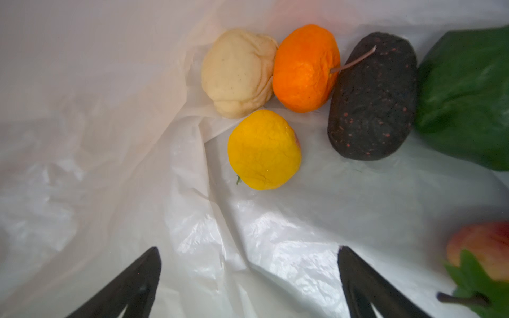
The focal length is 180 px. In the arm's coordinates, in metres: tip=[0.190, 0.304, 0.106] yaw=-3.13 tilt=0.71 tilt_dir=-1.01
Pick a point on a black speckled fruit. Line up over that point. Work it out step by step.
Black speckled fruit: pixel (373, 102)
Where the gripper would land: (284, 219)
Gap right in the image ≈ 0.071 m
Gap up in the image ≈ 0.082 m
Image right, in the arm's axes = (cos(yaw), sin(yaw)) = (cos(-3.13), sin(-3.13)) = (-1.000, -0.012)
Image up, in the arm's axes = (-sin(yaw), cos(yaw)) = (0.012, -1.000)
Move = gap right · image right + gap up · image up = 0.071 · (-1.000, -0.012) + 0.082 · (0.012, -1.000) = (-0.070, -0.083) m
Target = tip + move = (0.190, 0.304) + (-0.070, -0.083) = (0.120, 0.221) m
Distance to move = √((-0.070)² + (-0.083)²) = 0.109 m
Lined up before the move (within 0.02 m)? 0.109 ≥ 0.02, so no
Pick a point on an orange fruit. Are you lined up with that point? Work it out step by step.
Orange fruit: pixel (308, 51)
Where the gripper would land: (284, 219)
Gap right in the image ≈ 0.033 m
Gap up in the image ≈ 0.125 m
Image right, in the arm's axes = (cos(yaw), sin(yaw)) = (cos(-3.13), sin(-3.13)) = (-1.000, -0.012)
Image up, in the arm's axes = (-sin(yaw), cos(yaw)) = (0.012, -1.000)
Move = gap right · image right + gap up · image up = 0.033 · (-1.000, -0.012) + 0.125 · (0.012, -1.000) = (-0.032, -0.125) m
Target = tip + move = (0.190, 0.304) + (-0.032, -0.125) = (0.158, 0.179) m
Distance to move = √((-0.032)² + (-0.125)²) = 0.129 m
Lined up (within 0.02 m)? 0.129 ≥ 0.02, so no
